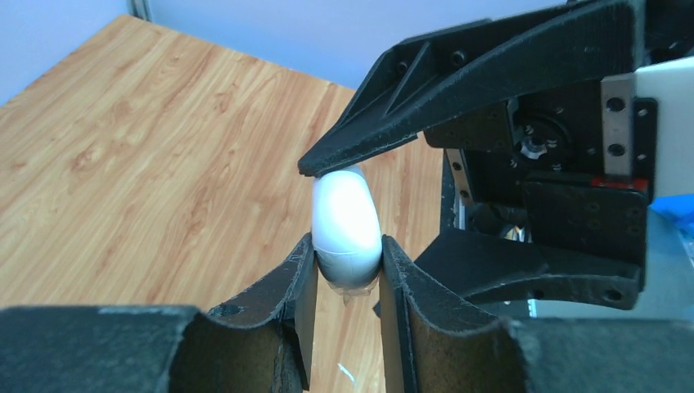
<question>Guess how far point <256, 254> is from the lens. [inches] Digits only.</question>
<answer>19.5</answer>
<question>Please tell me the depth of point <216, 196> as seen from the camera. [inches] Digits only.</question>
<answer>20.9</answer>
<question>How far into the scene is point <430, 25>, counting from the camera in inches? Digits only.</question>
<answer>26.5</answer>
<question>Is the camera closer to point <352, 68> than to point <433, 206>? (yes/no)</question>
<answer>No</answer>
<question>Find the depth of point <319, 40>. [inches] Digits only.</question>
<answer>28.8</answer>
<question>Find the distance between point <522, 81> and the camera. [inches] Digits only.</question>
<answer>4.8</answer>
